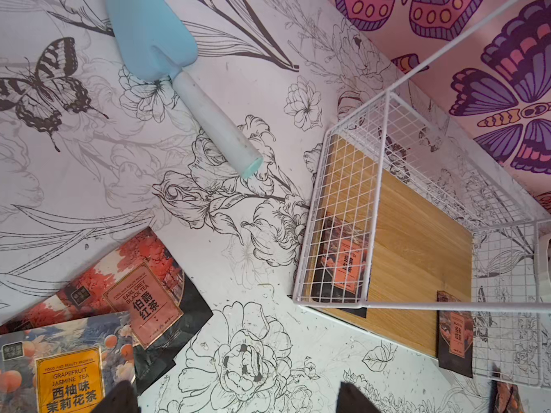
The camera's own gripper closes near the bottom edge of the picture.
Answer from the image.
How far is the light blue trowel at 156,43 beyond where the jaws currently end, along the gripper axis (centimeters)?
23.5 cm
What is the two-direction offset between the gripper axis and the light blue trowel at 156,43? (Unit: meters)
left 0.073 m, then up 0.125 m
